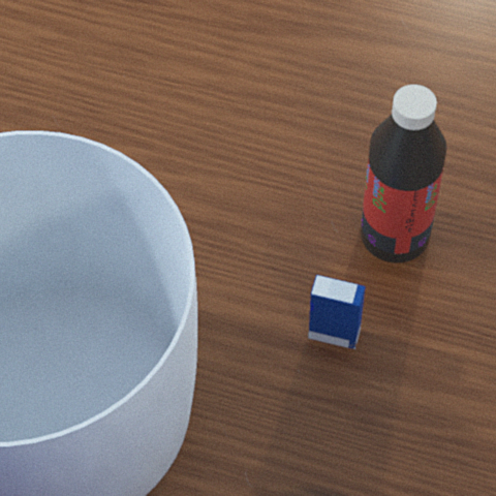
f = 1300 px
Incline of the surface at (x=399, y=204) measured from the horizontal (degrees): 90
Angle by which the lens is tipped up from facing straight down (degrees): 31
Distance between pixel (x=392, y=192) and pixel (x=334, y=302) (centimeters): 9.2
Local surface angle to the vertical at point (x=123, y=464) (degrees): 4
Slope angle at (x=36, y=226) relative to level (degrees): 86
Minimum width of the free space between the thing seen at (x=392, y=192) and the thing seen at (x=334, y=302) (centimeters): 6.6
